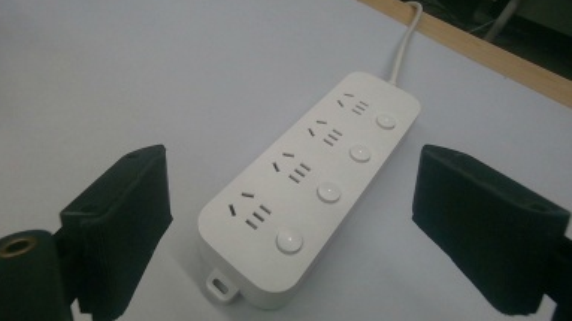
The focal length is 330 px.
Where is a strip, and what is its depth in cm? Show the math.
Location: (312, 187)
Endpoints: (260, 156), (344, 218)
Apparent size = sqrt((344 - 260)^2 + (218 - 156)^2) = 104 px
True size: about 6.5 cm
Distance = focal length * true size / apparent size = 330 * 6.5 / 104 = 20.6 cm
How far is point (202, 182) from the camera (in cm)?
23.6
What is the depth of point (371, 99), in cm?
26.1
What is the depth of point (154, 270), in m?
0.194
